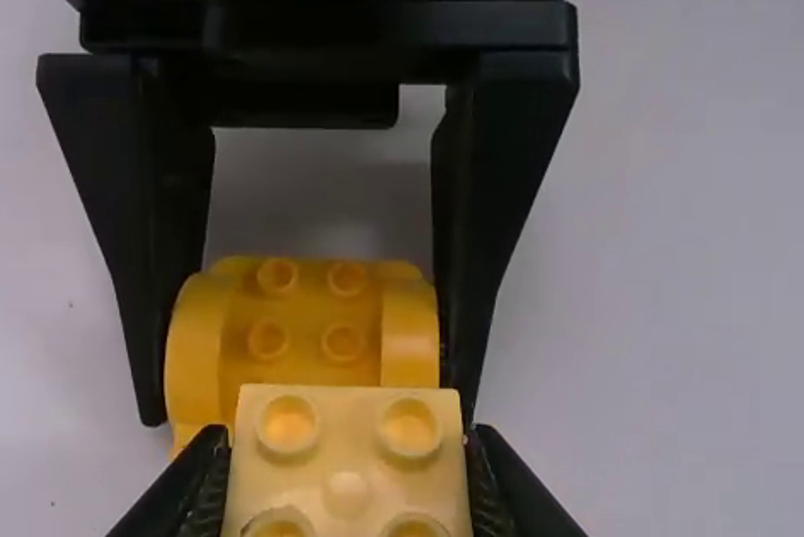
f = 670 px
The displacement from the fingertips to the slim yellow block at pixel (348, 519) in the end-effector frame is 0.1 cm right, 0.2 cm down and 0.8 cm back.
